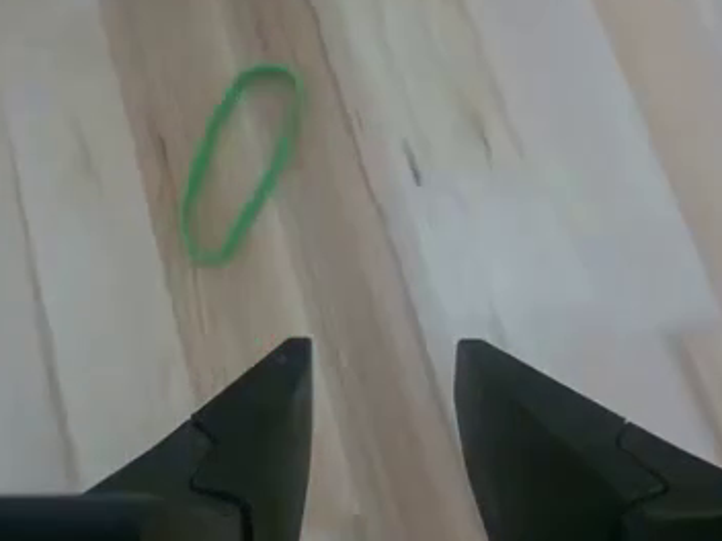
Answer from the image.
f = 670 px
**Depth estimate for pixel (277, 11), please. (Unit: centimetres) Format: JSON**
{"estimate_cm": 24.5}

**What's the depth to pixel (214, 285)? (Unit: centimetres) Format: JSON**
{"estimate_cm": 22.7}

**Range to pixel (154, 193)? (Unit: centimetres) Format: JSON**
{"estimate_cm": 23.3}

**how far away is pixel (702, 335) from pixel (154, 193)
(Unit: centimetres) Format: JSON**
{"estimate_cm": 19.1}

